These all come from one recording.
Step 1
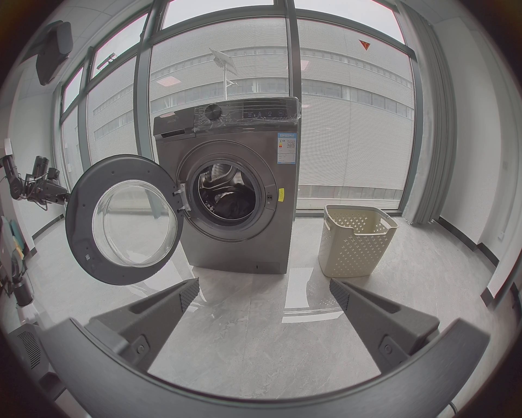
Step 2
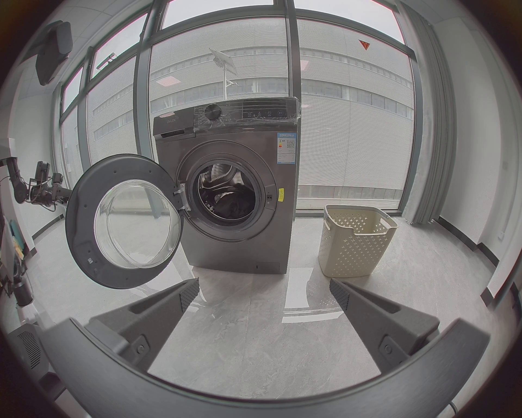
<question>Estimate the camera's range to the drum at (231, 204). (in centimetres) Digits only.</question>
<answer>65.0</answer>
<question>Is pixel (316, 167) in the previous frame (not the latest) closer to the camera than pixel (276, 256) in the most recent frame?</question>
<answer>no</answer>
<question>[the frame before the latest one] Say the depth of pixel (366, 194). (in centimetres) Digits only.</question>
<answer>130.7</answer>
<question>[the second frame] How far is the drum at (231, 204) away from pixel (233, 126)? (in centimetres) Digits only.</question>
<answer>33.9</answer>
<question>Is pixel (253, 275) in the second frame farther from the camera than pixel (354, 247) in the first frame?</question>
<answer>yes</answer>
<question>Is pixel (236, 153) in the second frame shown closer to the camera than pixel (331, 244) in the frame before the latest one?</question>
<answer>yes</answer>
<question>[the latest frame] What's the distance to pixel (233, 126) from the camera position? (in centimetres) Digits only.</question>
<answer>44.3</answer>
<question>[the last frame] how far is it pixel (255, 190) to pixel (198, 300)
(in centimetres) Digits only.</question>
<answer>60.9</answer>
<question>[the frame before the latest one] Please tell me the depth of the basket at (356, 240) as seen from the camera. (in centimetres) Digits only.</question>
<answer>57.5</answer>
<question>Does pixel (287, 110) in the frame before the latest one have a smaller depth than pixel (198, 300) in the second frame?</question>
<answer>yes</answer>
